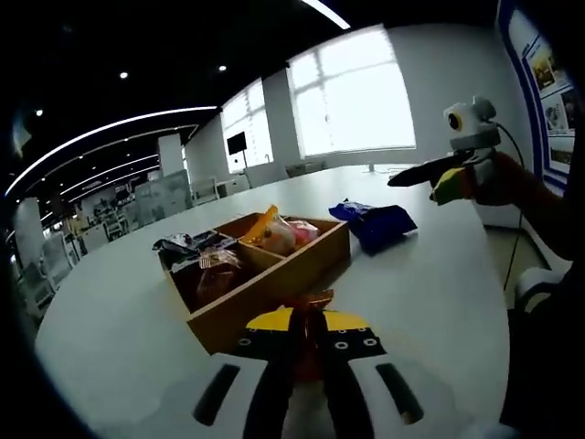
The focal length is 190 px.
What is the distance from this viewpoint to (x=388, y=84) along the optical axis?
1.736m

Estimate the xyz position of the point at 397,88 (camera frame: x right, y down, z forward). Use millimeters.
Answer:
(1113, -1593, 1693)

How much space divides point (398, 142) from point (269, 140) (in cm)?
223.5

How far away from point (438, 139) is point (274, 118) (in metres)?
2.552

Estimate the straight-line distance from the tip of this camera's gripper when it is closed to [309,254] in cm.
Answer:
6.7

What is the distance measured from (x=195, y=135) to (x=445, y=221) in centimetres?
646.8

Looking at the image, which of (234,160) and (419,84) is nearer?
(419,84)

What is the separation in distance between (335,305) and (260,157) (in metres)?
3.711

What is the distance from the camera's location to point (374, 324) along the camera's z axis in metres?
0.135

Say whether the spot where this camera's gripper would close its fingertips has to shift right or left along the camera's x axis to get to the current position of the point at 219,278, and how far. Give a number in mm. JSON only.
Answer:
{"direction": "left", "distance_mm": 70}

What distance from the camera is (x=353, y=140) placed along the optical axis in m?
2.351

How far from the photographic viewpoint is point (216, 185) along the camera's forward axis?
294.2 centimetres

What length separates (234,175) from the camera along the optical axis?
416.6cm

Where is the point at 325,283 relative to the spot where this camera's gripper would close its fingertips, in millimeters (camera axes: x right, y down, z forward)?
(26, 18, 75)

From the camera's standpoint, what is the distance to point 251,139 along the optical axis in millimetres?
3518

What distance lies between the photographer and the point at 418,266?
192 mm

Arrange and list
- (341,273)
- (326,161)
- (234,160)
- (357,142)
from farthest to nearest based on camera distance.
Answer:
(234,160), (326,161), (357,142), (341,273)

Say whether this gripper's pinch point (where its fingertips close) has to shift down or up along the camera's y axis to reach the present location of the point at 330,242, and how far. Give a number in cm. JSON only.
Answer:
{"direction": "up", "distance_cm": 2.6}

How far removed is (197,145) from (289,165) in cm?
378.3

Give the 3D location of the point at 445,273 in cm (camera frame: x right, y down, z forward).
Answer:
(15.8, 5.9, 16.5)

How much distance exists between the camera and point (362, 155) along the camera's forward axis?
2.303 m

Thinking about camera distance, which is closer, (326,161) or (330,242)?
(330,242)

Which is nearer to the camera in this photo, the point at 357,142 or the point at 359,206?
the point at 359,206

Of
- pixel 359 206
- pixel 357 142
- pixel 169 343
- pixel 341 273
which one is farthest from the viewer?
pixel 357 142

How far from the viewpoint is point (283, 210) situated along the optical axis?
529 millimetres

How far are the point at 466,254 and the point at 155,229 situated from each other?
0.927 meters

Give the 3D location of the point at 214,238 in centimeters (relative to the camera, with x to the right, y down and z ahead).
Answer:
(-11.9, 2.3, 23.2)
